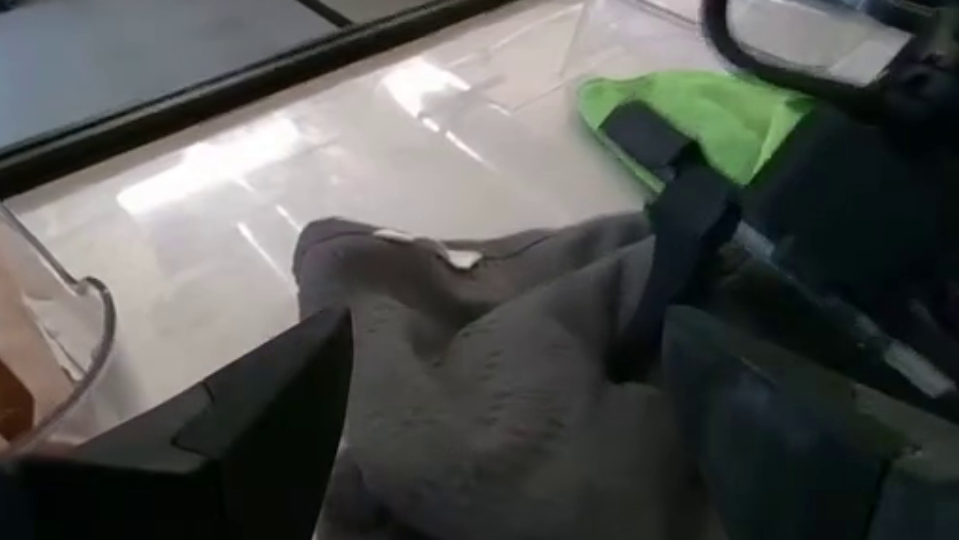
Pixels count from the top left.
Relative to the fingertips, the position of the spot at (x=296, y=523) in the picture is lower.
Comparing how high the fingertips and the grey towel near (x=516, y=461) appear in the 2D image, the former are higher.
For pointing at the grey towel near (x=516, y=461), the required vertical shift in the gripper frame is down.
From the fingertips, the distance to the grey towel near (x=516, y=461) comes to 10.0 cm.
